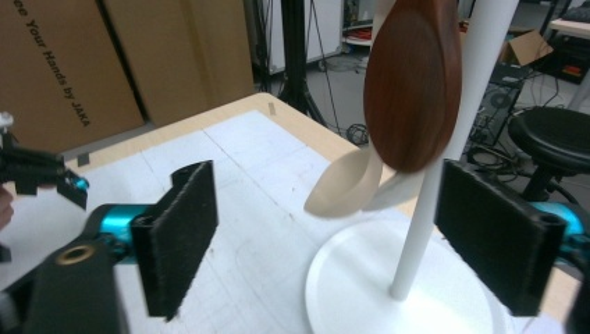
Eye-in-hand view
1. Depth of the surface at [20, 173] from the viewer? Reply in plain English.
In camera coordinates, the surface at [20, 173] has a depth of 31.9 centimeters.
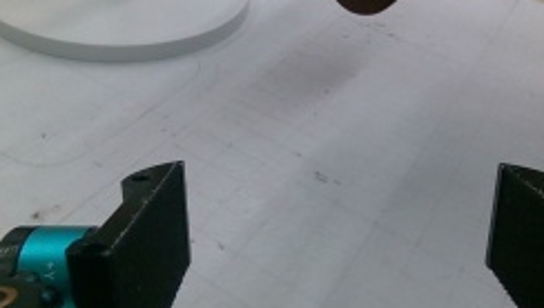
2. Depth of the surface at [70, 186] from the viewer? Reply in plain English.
In camera coordinates, the surface at [70, 186] has a depth of 25.1 centimeters.
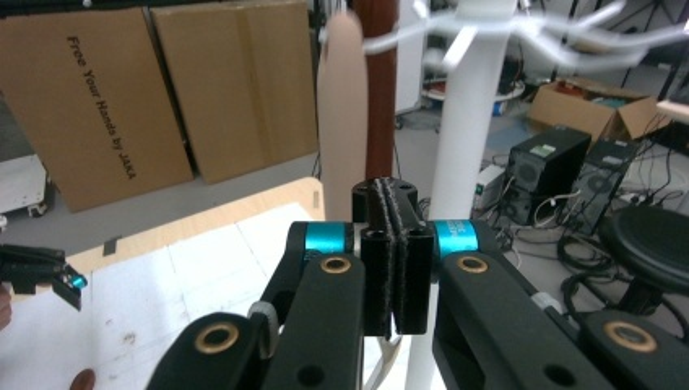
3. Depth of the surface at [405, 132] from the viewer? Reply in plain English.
In camera coordinates, the surface at [405, 132] has a depth of 255.6 centimeters.
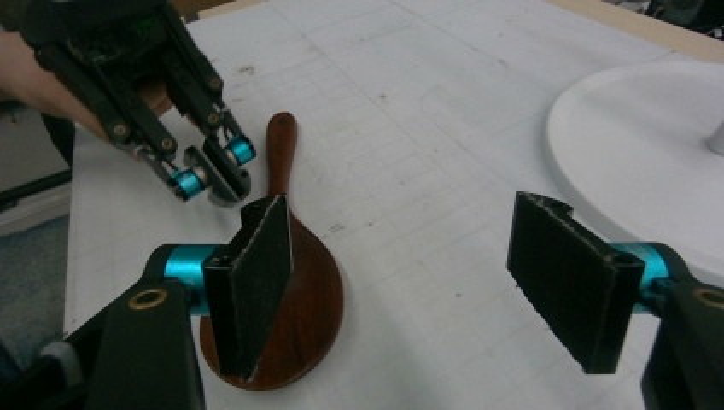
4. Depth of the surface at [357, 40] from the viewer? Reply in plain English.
In camera coordinates, the surface at [357, 40] has a depth of 40.4 centimeters.
